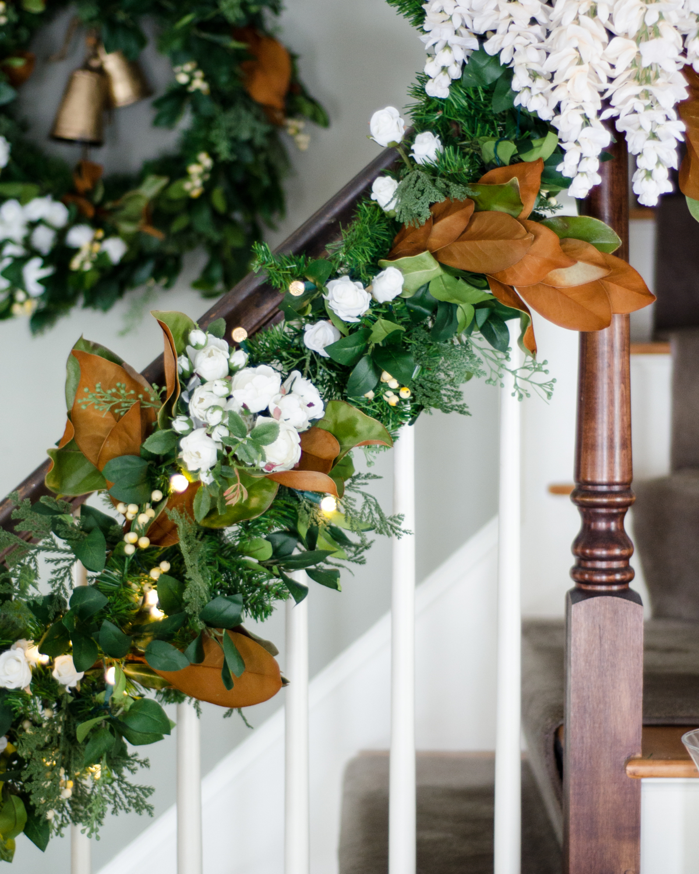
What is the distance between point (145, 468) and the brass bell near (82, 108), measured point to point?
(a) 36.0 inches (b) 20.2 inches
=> a
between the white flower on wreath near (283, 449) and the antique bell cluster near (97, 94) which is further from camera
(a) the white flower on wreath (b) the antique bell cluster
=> b
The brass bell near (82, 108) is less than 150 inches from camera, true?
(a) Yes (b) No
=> a
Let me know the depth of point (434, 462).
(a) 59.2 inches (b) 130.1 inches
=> a
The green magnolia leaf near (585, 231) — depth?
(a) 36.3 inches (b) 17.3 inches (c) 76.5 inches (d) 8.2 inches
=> a
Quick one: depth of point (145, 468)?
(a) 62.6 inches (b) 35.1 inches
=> b
